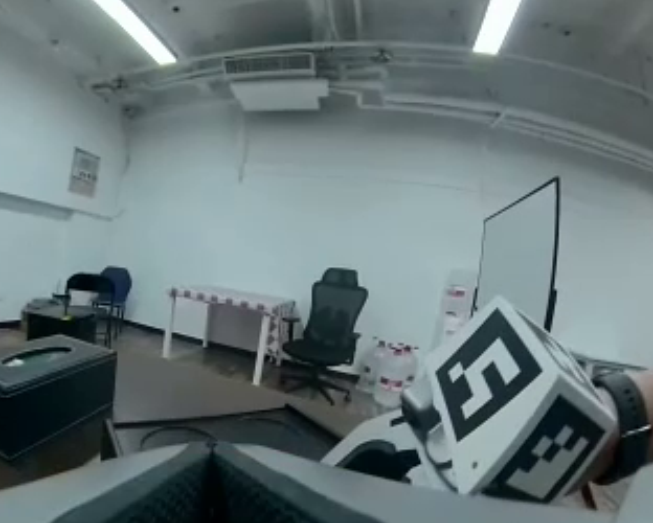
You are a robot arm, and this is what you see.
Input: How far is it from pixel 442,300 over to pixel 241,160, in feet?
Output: About 9.5 feet
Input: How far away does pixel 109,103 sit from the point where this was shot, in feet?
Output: About 11.5 feet
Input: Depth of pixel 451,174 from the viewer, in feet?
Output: About 12.3 feet
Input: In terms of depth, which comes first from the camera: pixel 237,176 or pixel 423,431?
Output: Pixel 423,431
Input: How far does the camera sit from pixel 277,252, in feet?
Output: About 12.4 feet
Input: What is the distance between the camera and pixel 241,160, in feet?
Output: About 12.8 feet
